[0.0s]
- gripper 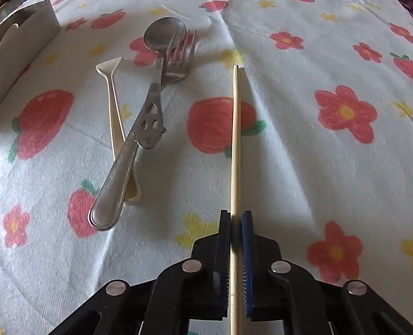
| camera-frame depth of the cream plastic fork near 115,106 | 171 millimeters. |
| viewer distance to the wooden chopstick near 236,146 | 149 millimeters. |
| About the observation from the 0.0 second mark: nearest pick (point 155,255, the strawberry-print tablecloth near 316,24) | Point 155,255. |
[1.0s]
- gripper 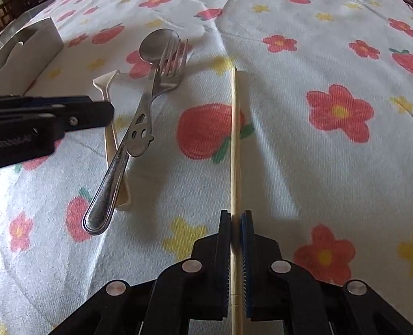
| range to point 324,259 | 111 millimeters. |
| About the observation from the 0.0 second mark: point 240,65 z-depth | 190 millimeters. |
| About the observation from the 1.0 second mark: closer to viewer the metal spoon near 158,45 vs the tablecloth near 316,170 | The tablecloth. |
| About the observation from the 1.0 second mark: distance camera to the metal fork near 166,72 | 203 millimeters. |
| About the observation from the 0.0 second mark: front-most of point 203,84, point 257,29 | Point 203,84. |
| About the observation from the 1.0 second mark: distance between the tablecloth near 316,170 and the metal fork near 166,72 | 150 millimeters. |
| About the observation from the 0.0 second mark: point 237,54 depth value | 198 millimeters. |
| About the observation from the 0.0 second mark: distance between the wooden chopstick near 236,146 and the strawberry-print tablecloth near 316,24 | 201 millimeters. |
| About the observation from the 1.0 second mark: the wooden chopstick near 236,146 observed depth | 150 millimeters. |
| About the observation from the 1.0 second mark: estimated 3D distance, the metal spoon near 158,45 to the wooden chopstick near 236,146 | 142 millimeters. |
